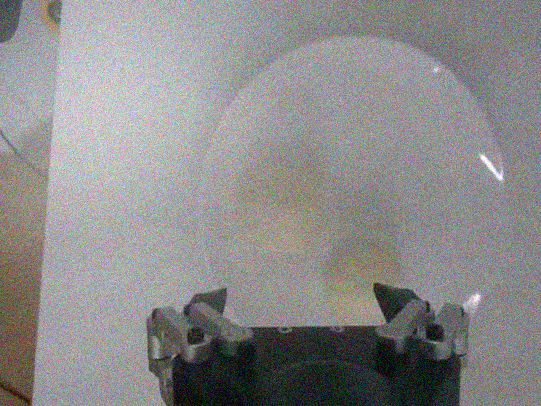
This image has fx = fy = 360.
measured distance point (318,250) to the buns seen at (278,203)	6.1 cm
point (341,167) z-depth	34.8 cm
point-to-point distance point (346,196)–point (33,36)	77.2 cm
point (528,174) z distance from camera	39.8 cm
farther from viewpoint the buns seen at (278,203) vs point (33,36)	point (33,36)
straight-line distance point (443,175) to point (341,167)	11.4 cm
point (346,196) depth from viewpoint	35.0 cm
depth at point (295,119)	33.4 cm
